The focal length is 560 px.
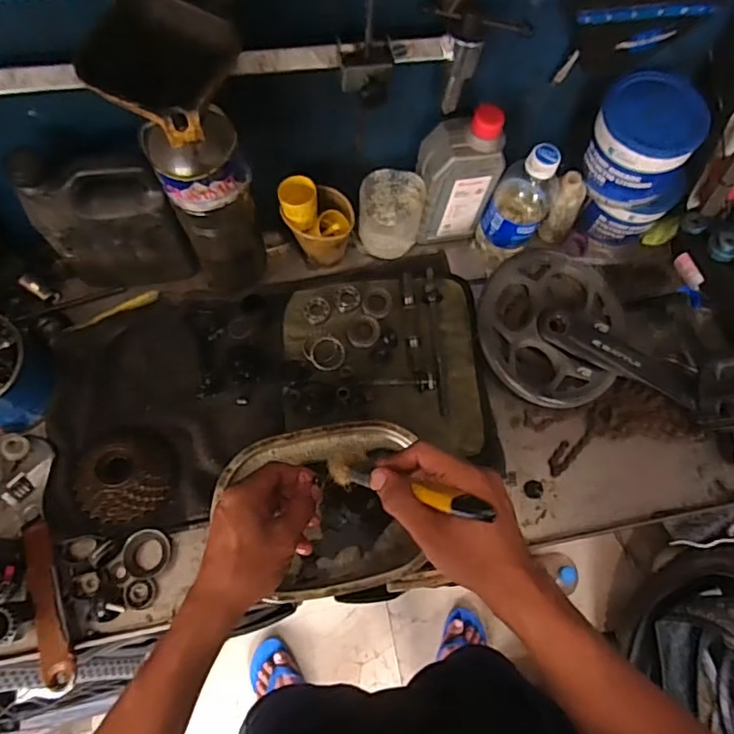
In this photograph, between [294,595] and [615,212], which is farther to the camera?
[615,212]

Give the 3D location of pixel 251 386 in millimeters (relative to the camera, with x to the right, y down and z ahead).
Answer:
(-127, 22, 618)

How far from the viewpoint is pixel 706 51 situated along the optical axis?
0.56m

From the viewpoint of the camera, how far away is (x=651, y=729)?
35.5 centimetres

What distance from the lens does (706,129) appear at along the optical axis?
559 millimetres

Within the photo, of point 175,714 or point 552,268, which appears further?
point 552,268

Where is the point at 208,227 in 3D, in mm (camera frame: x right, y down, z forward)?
(-156, -136, 548)

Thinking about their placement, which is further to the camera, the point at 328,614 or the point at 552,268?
the point at 328,614

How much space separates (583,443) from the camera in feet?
2.01

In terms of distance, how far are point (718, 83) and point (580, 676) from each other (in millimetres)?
568

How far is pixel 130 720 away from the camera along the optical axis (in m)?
0.36

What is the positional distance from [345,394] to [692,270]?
1.466 feet

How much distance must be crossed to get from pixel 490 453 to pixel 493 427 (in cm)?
3.2

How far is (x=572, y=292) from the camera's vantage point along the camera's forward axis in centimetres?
66.2

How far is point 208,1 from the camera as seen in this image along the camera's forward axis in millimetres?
412

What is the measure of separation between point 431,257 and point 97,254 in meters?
0.37

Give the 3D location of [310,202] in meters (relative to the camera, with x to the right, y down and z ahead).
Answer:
(-0.060, -0.172, 0.584)

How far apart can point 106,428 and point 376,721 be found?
394mm

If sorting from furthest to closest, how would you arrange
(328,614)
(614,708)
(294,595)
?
(328,614) > (294,595) > (614,708)

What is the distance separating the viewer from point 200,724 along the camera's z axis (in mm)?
1205

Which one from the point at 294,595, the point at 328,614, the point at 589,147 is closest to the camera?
the point at 294,595

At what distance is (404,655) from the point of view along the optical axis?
1290 mm

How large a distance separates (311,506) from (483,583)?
151mm
